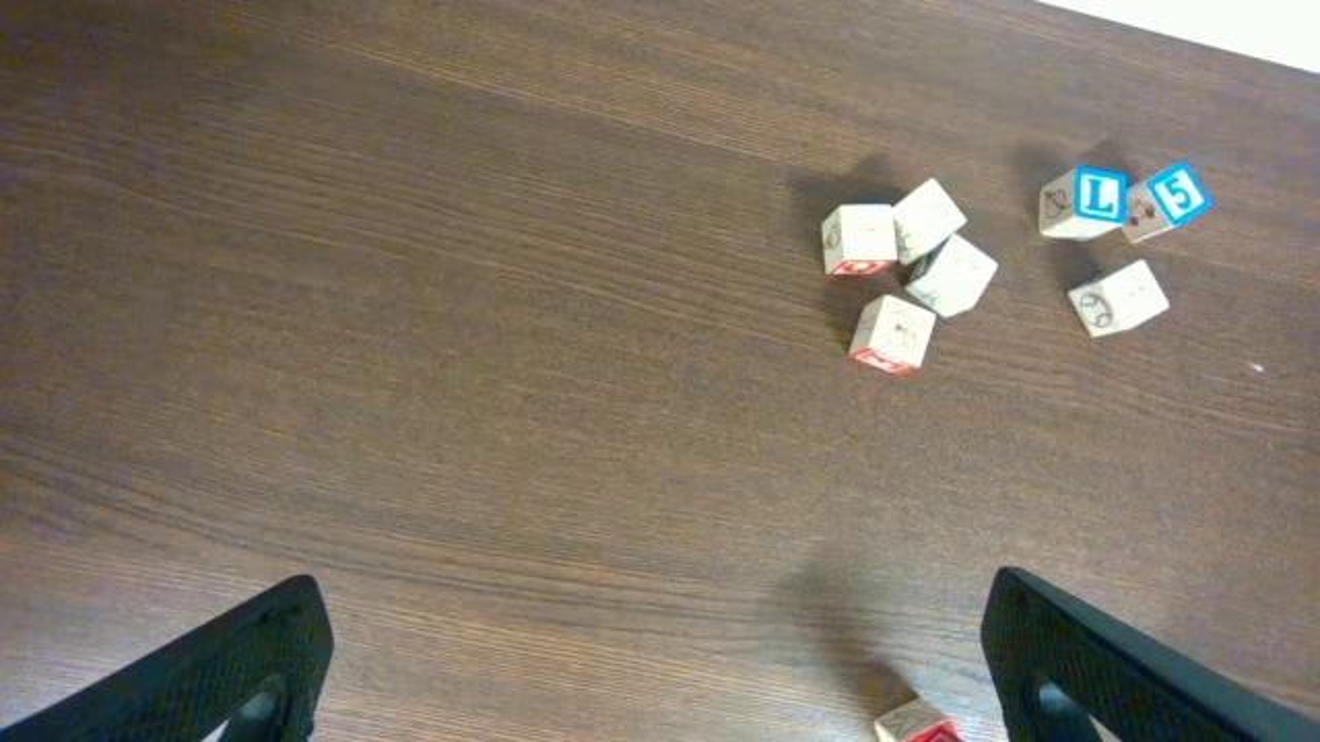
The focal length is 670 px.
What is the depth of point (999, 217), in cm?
40.0
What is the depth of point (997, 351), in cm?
38.8
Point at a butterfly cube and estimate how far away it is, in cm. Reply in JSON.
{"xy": [1083, 196], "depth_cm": 37.2}
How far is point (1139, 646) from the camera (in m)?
0.069
